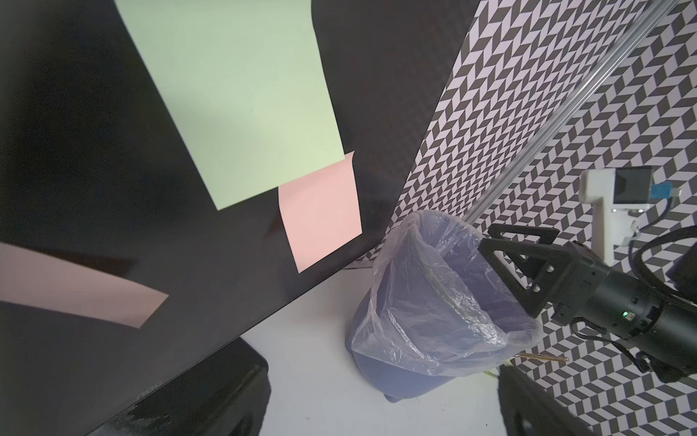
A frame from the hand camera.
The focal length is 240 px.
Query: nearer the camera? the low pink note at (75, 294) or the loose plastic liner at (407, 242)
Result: The low pink note
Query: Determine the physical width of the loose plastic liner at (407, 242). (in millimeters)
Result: Around 245 mm
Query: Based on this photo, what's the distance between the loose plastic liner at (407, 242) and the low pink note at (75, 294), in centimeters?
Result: Around 29.3 cm
